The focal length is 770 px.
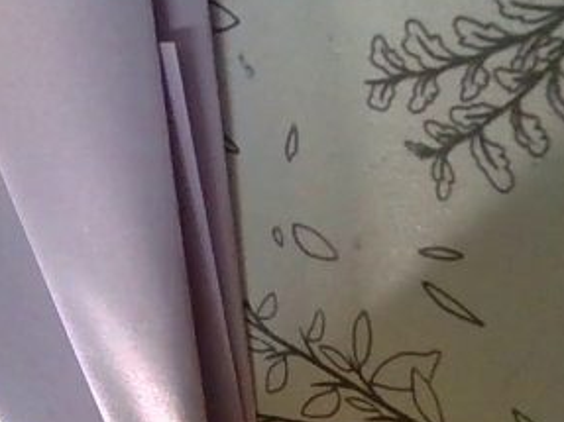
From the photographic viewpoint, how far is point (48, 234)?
0.094 m

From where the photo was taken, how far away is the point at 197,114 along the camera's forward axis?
76 millimetres

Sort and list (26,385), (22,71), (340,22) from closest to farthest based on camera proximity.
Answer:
(340,22)
(22,71)
(26,385)

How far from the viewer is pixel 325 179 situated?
71 mm

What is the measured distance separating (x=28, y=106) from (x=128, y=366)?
3.3 cm

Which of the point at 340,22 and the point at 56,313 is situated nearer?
the point at 340,22

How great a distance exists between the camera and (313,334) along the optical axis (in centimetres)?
7.7

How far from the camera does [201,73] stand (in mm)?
74

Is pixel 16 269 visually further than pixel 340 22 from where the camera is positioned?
Yes

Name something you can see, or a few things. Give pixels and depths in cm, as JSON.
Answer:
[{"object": "paper", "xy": [54, 207], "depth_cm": 9.1}]

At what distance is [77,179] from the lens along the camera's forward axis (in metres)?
0.087

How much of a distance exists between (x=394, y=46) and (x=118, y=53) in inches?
1.15

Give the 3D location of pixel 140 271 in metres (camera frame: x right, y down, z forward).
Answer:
(-0.016, 0.007, 0.085)

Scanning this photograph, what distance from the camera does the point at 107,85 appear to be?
0.079 metres

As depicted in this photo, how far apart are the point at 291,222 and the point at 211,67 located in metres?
0.017

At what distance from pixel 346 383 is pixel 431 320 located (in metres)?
0.013

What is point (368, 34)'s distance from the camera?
6.4cm

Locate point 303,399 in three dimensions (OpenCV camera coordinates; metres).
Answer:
(0.002, 0.020, 0.080)
